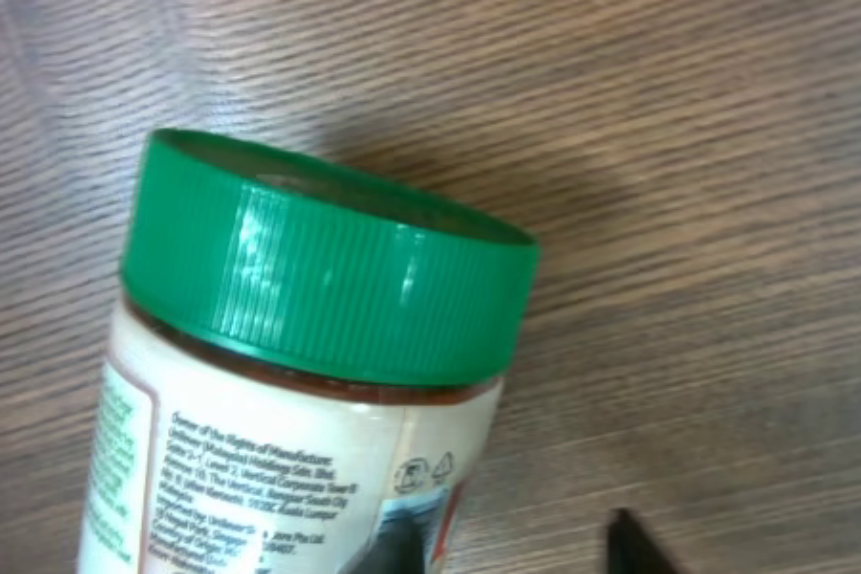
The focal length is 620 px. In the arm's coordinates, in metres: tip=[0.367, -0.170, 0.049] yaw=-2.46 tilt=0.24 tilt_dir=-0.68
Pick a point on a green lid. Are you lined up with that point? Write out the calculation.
Green lid: at (330, 266)
Where the gripper would land: (526, 409)
Offset right in the picture ≈ -0.024 m
Offset up in the picture ≈ 0.043 m
Picture right, in the arm's axes = (cos(yaw), sin(yaw)) = (cos(-2.46), sin(-2.46)) = (-0.777, -0.630)
Picture up, in the arm's axes = (-sin(yaw), cos(yaw)) = (0.630, -0.777)
Move = offset right * picture right + offset up * picture up = -0.024 * (-0.777, -0.630) + 0.043 * (0.630, -0.777) = (0.046, -0.018) m
Goal = tip + move = (0.367, -0.170) + (0.046, -0.018) = (0.413, -0.188) m
Distance to move = sqrt(0.046^2 + (-0.018)^2) = 0.049 m
Lined up (within 0.02 m)? 0.049 >= 0.02, so no
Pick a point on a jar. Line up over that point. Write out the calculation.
Jar: at (289, 439)
Where the gripper would land: (526, 409)
Offset right in the picture ≈ -0.030 m
Offset up in the picture ≈ 0.020 m (measured parallel to the ground, though from here the point appears below the landing spot)
Picture right, in the arm's axes = (cos(yaw), sin(yaw)) = (cos(-2.46), sin(-2.46)) = (-0.777, -0.630)
Picture up, in the arm's axes = (-sin(yaw), cos(yaw)) = (0.630, -0.777)
Move = offset right * picture right + offset up * picture up = -0.030 * (-0.777, -0.630) + 0.020 * (0.630, -0.777) = (0.036, 0.003) m
Goal = tip + move = (0.367, -0.170) + (0.036, 0.003) = (0.403, -0.167) m
Distance to move = sqrt(0.036^2 + 0.003^2) = 0.036 m
Lined up already (within 0.02 m)? 0.036 >= 0.02, so no
